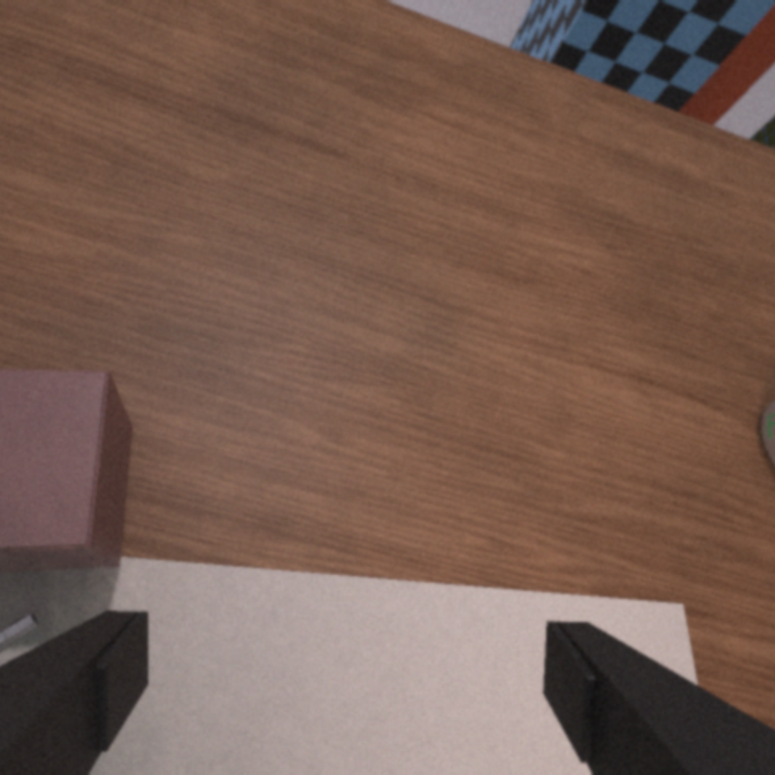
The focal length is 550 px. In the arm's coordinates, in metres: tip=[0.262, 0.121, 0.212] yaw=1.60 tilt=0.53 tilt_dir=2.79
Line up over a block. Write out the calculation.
Block: at (4, 473)
Spot straight below the gripper: (275, 638)
Gap right in the picture: about -0.096 m
Gap up in the picture: about 0.047 m
Picture right, in the arm's axes = (cos(yaw), sin(yaw)) = (cos(1.60), sin(1.60)) = (-0.029, 1.000)
Picture up, in the arm's axes = (-sin(yaw), cos(yaw)) = (-1.000, -0.029)
Move = gap right * picture right + gap up * picture up = -0.096 * (-0.029, 1.000) + 0.047 * (-1.000, -0.029) = (-0.044, -0.097) m
New position = tip + move = (0.262, 0.121) + (-0.044, -0.097) = (0.218, 0.024) m
Length of the move = sqrt((-0.044)^2 + (-0.097)^2) = 0.107 m
Lined up to begin with (within 0.02 m)? 0.107 >= 0.02, so no
